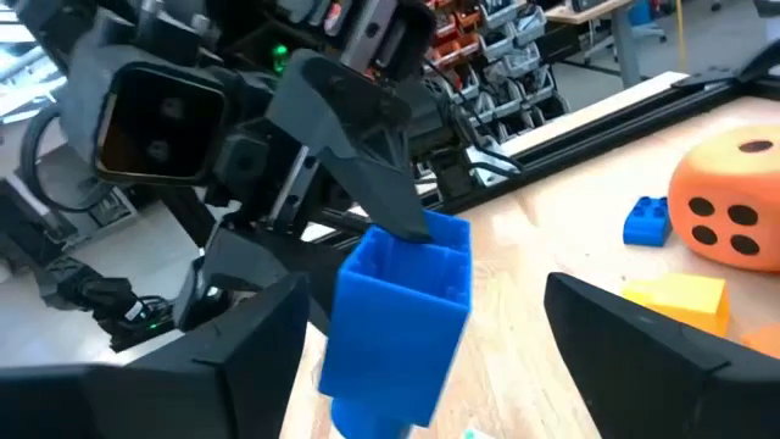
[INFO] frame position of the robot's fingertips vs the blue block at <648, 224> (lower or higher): lower
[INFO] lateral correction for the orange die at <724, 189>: right
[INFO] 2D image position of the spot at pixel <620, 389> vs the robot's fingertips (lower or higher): lower
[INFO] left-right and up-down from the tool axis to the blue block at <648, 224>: right: 213mm / down: 66mm
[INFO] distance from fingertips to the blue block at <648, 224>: 315mm
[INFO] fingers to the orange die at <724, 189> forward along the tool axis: 156mm
